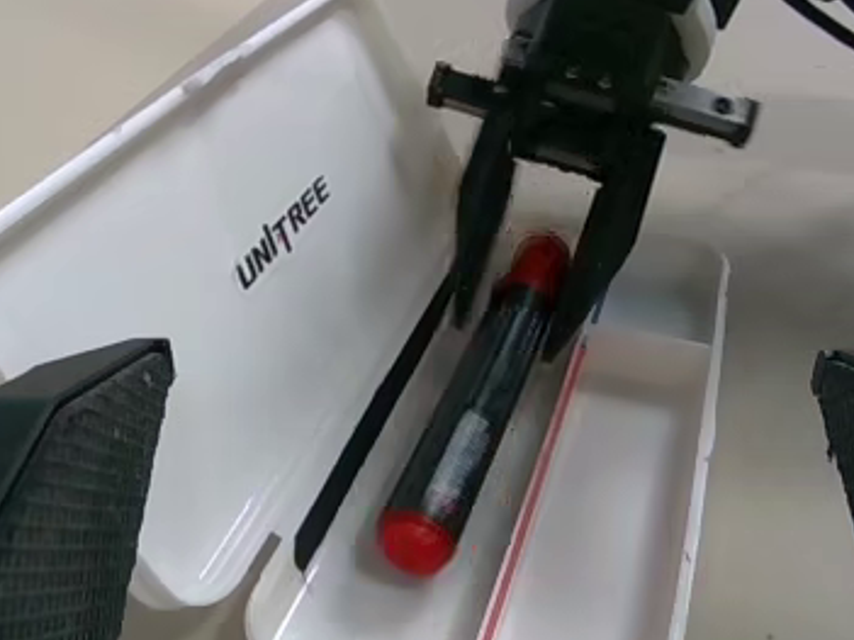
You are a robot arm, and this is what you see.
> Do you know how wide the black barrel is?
18 mm.
